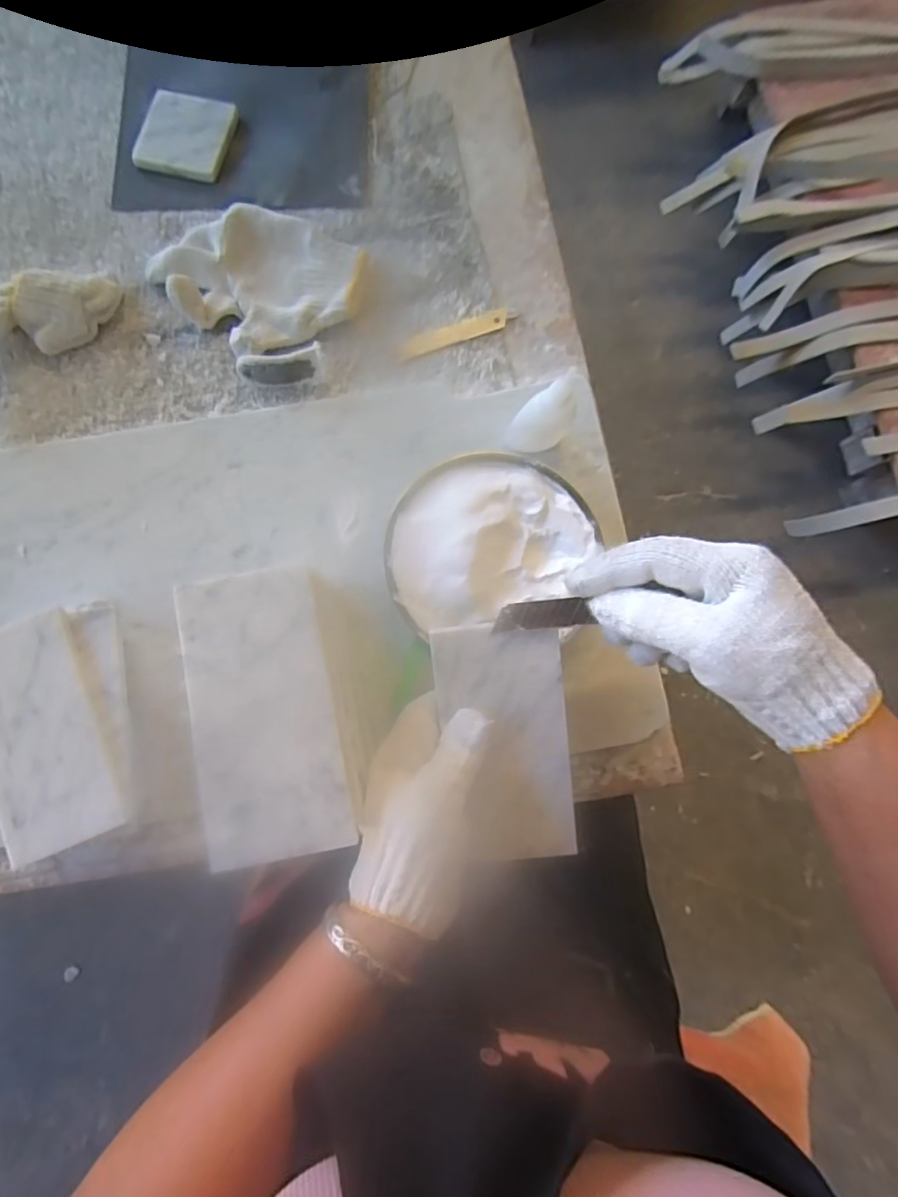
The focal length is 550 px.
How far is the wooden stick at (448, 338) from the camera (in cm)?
45.9
